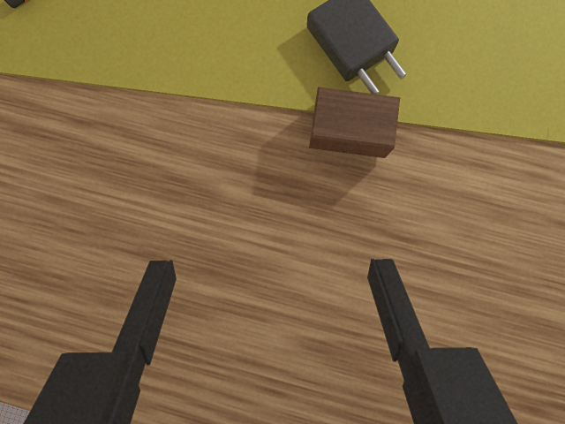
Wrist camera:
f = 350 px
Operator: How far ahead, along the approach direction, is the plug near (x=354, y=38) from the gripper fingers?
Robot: around 11.7 centimetres
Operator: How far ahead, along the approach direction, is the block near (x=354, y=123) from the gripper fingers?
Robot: around 7.6 centimetres
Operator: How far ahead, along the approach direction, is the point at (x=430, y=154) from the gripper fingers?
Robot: around 8.6 centimetres
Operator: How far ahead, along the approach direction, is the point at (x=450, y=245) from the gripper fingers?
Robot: around 5.0 centimetres
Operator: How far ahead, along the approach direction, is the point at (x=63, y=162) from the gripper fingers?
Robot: around 9.3 centimetres
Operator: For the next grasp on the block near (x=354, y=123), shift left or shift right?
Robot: right
